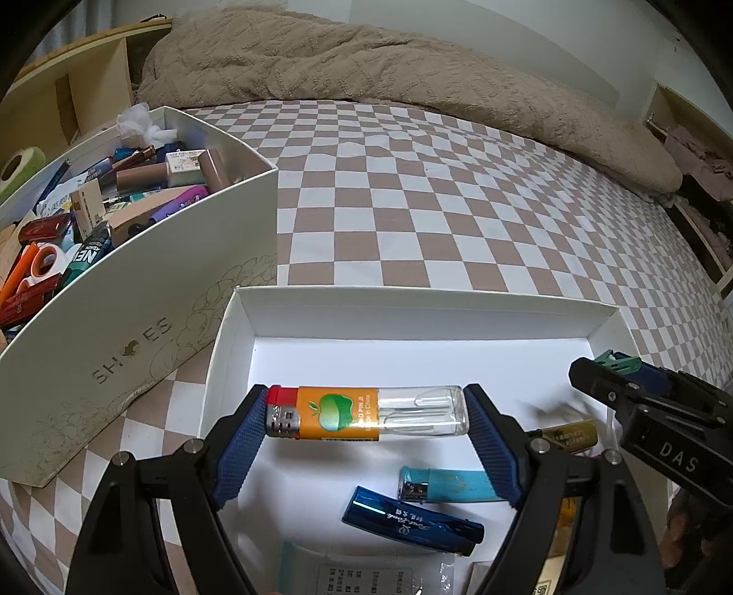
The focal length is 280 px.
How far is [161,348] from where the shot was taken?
0.474 feet

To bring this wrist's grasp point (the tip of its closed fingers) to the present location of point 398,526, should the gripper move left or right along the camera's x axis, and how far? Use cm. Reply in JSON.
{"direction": "right", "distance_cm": 1.9}

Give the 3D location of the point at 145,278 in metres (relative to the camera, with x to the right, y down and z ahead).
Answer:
(-0.107, -0.017, 0.107)

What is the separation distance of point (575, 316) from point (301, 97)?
0.68 m

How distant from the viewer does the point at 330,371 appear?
0.18 metres

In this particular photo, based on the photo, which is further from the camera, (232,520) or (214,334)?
(214,334)

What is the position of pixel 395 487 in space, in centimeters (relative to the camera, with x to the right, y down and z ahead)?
(1.8, 10.1, 13.9)

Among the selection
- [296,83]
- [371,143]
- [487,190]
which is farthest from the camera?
[296,83]

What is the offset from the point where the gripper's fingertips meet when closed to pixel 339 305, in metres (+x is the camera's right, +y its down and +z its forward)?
(-0.014, -0.039, 0.036)

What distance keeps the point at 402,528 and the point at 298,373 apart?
114 mm

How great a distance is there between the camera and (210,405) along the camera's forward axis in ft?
0.38

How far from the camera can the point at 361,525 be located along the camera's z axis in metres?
0.12

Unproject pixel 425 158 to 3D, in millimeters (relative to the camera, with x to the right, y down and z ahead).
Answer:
(91, -228, 362)

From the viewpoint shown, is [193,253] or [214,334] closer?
[193,253]

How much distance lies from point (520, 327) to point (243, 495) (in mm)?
223

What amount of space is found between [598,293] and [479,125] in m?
0.50

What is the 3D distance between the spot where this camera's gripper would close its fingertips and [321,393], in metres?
0.03

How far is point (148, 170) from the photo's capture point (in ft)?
0.48

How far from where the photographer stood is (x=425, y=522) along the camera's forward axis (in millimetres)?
117

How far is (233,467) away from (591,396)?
172 millimetres

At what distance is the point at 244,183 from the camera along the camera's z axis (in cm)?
12.3

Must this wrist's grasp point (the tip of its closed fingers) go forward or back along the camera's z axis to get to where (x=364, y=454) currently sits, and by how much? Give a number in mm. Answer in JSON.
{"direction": "forward", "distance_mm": 19}

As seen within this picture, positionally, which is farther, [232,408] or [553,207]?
[553,207]

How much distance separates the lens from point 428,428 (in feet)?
0.32

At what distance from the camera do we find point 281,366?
0.579 feet

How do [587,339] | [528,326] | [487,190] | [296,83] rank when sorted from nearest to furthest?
[528,326] < [587,339] < [487,190] < [296,83]

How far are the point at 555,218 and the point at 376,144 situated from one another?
29.6cm
